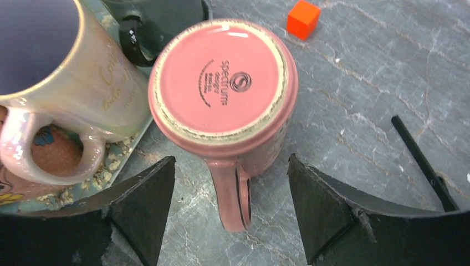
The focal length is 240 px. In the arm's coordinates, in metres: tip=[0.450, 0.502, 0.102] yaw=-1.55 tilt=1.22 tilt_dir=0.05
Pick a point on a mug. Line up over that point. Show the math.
Mug: pixel (222, 96)
Where the gripper would land: (231, 160)
Error right in the picture ≈ -0.001 m
Error up in the picture ≈ 0.029 m
Picture right, in the arm's axes = (cos(yaw), sin(yaw)) = (cos(-1.55), sin(-1.55)) = (0.021, -1.000)
Picture up, in the arm's axes = (-sin(yaw), cos(yaw)) = (1.000, 0.021)
Move = error right × picture right + error up × picture up = -0.001 × (0.021, -1.000) + 0.029 × (1.000, 0.021) = (0.029, 0.002) m
Target = tip + move = (0.450, 0.502) + (0.029, 0.002) = (0.479, 0.504) m
Distance to move = √(0.029² + 0.002²) = 0.029 m
Already lined up (within 0.02 m)? 0.029 ≥ 0.02, so no
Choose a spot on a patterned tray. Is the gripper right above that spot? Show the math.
Patterned tray: pixel (51, 201)
Where the gripper would land: (231, 160)
Error right in the picture ≈ -0.188 m
Error up in the picture ≈ -0.018 m
Picture right, in the arm's axes = (cos(yaw), sin(yaw)) = (cos(-1.55), sin(-1.55)) = (0.021, -1.000)
Picture up, in the arm's axes = (-sin(yaw), cos(yaw)) = (1.000, 0.021)
Move = error right × picture right + error up × picture up = -0.188 × (0.021, -1.000) + (-0.018) × (1.000, 0.021) = (-0.022, 0.188) m
Target = tip + move = (0.450, 0.502) + (-0.022, 0.188) = (0.428, 0.690) m
Distance to move = √((-0.022)² + 0.188²) = 0.189 m
Lined up (within 0.02 m)? 0.189 ≥ 0.02, so no
